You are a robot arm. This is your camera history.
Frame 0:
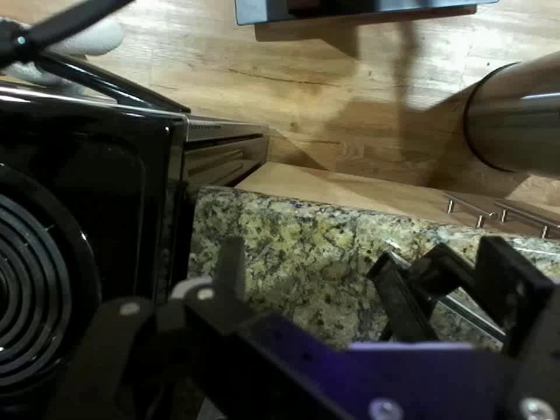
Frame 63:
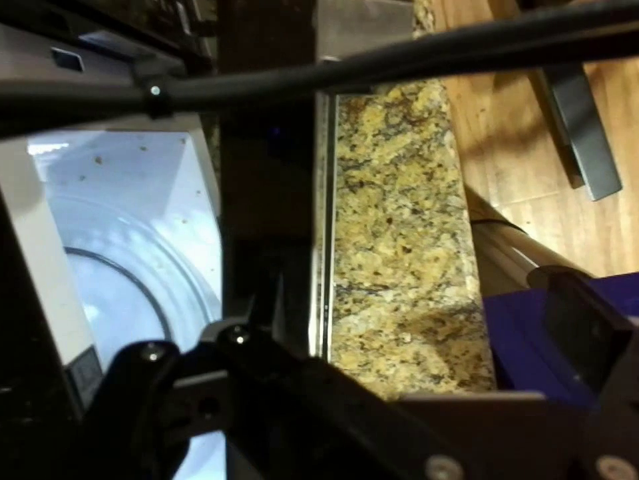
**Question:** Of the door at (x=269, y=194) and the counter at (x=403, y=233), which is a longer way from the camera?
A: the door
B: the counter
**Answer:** B

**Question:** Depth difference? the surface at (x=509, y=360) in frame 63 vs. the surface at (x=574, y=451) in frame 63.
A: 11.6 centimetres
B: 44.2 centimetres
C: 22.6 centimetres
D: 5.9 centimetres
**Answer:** B

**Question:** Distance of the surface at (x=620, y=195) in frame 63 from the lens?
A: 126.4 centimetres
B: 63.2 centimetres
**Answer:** A

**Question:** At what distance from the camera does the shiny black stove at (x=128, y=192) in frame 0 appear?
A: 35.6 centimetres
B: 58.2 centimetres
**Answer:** A

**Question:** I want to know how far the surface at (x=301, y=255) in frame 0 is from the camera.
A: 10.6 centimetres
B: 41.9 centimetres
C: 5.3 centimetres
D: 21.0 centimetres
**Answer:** B

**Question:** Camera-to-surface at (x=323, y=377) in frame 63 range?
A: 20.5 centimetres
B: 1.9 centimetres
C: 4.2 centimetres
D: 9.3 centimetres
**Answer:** D

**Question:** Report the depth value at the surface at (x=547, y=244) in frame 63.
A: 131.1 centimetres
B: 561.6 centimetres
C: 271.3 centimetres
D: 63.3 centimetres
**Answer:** A

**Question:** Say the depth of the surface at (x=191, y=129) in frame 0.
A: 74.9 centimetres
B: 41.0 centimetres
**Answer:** B

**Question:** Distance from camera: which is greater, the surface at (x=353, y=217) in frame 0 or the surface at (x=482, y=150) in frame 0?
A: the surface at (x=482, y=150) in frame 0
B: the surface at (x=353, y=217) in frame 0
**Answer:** A

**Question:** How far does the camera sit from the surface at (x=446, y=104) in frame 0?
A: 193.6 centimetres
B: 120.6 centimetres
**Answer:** B

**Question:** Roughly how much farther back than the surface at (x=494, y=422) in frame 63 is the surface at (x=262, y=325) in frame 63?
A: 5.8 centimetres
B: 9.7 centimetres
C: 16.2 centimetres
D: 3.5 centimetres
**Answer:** D

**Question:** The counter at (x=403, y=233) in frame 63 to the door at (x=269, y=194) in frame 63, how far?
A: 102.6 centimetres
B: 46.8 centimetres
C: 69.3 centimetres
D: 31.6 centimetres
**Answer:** D

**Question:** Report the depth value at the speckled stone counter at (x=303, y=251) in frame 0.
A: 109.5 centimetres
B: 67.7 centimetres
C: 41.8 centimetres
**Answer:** C

